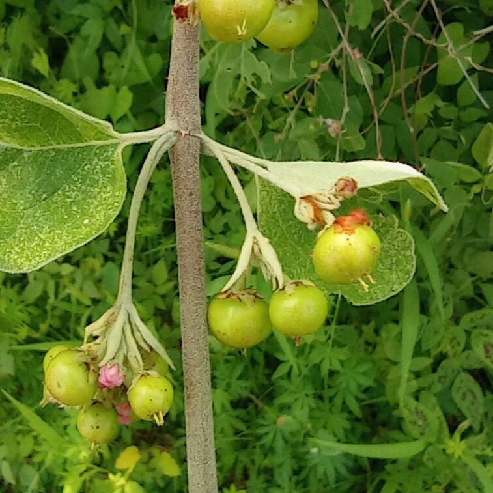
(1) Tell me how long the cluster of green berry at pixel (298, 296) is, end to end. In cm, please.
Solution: 3.0 centimeters
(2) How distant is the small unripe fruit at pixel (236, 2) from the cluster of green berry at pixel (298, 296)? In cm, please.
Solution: 4.9 centimeters
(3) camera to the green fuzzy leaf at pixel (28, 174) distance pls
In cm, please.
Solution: 22.1 centimeters
